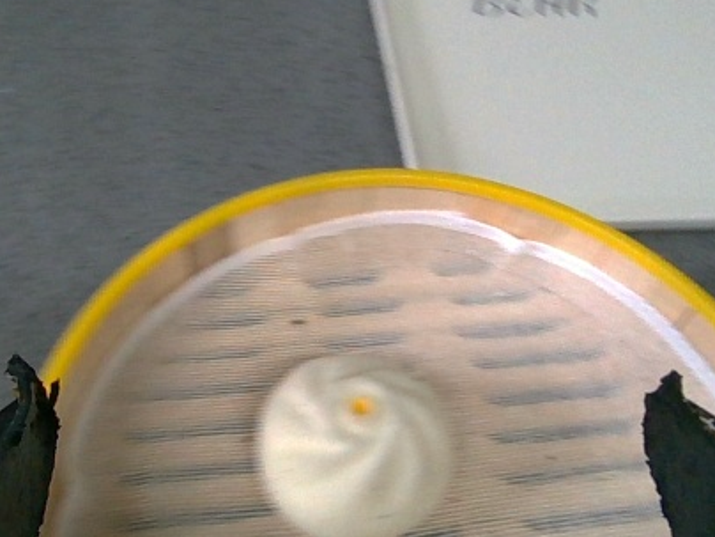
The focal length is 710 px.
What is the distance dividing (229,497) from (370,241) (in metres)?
0.107

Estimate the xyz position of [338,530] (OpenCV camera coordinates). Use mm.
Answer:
(-6, 78, 212)

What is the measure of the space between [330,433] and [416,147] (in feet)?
0.598

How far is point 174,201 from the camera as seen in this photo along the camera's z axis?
0.322 metres

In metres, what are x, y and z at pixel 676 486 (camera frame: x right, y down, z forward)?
(0.042, 0.028, 0.097)

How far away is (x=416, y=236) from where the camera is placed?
0.272m

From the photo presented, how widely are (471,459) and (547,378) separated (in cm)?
4.4

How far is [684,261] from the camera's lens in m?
0.336

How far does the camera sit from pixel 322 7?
444 millimetres

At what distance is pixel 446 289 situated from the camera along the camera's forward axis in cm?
27.3

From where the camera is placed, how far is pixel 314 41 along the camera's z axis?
415 mm

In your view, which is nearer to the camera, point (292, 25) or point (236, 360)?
point (236, 360)

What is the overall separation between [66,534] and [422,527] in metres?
0.105

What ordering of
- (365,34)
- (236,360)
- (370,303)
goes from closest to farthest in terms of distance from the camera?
(236,360), (370,303), (365,34)

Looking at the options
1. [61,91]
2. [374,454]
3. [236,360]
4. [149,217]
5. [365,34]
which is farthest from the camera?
[365,34]

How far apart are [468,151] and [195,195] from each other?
0.137 m

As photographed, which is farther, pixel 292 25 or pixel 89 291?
pixel 292 25

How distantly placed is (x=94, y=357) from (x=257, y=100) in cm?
20.0

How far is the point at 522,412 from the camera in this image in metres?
0.249

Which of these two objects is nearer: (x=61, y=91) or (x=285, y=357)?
(x=285, y=357)

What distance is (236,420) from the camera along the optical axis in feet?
0.766

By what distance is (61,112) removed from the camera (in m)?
0.363

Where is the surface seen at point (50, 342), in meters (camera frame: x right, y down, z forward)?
(-0.124, 0.030, 0.273)
